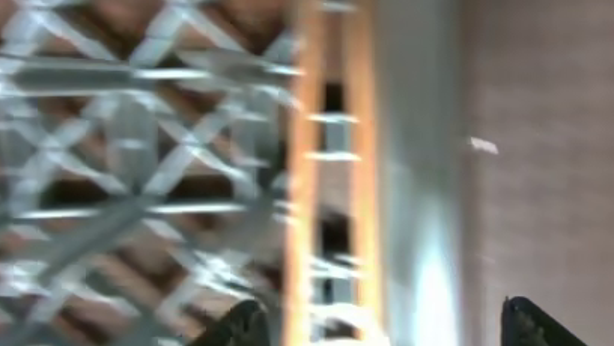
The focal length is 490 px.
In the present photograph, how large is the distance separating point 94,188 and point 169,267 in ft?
0.152

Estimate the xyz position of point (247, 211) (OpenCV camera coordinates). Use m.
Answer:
(-0.024, 0.016, 0.210)

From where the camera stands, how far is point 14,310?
231mm

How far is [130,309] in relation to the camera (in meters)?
0.225

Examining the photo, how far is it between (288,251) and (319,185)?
3.3cm

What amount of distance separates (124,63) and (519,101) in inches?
6.57

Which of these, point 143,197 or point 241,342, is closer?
point 241,342

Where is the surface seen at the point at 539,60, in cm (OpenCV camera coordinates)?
(10.3, -4.9, 20.2)

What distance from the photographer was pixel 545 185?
21.1cm

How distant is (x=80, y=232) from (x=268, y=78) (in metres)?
0.085

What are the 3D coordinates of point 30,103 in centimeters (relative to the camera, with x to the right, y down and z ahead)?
(-10.9, -2.8, 21.1)

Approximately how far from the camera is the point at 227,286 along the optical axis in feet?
0.744

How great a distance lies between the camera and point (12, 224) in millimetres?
217

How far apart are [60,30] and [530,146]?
200mm

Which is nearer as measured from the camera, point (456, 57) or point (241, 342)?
point (241, 342)

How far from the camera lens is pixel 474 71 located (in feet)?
0.671

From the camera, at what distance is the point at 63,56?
210mm

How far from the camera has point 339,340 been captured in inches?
8.72

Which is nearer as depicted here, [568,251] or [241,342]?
[241,342]

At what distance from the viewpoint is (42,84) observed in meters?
0.210
